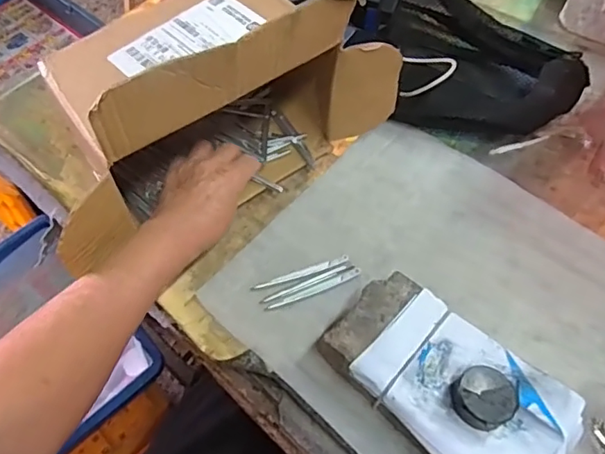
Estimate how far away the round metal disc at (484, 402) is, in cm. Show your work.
Edges: (449, 398), (518, 398)
Actual size ≈ 4.8 cm
Size in the image = 518 - 449 = 69 px
Focal length ≈ 540 px
Depth = focal length × actual size / size in the image = 540 × 4.8 / 69 = 37.6 cm
